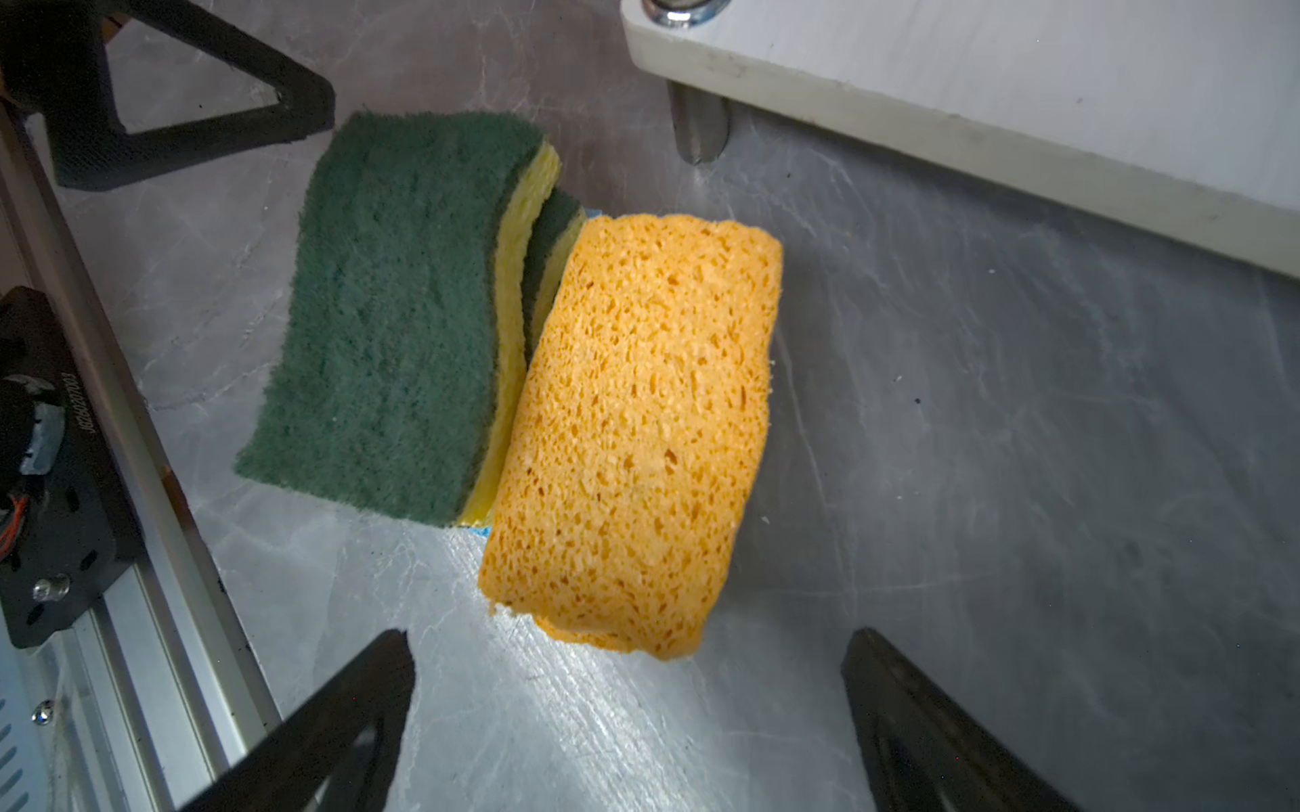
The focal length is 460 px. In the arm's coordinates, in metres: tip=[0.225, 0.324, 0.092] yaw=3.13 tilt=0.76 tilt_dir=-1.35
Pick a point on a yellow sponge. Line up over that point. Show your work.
Yellow sponge: pixel (638, 435)
Where the gripper would land: (644, 634)
Offset right in the image ≈ -0.001 m
Offset up in the image ≈ 0.045 m
Image right, in the arm's axes = (cos(yaw), sin(yaw)) = (cos(3.13), sin(3.13)) = (-1.000, 0.012)
Image up, in the arm's axes = (-sin(yaw), cos(yaw)) = (-0.012, -1.000)
Move = offset right × image right + offset up × image up = -0.001 × (-1.000, 0.012) + 0.045 × (-0.012, -1.000) = (0.000, -0.045) m
Goal = tip + move = (0.225, 0.324) + (0.000, -0.045) = (0.225, 0.279) m
Distance to move = √(0.000² + (-0.045)²) = 0.045 m
Lined up to begin with (within 0.02 m)? 0.045 ≥ 0.02, so no
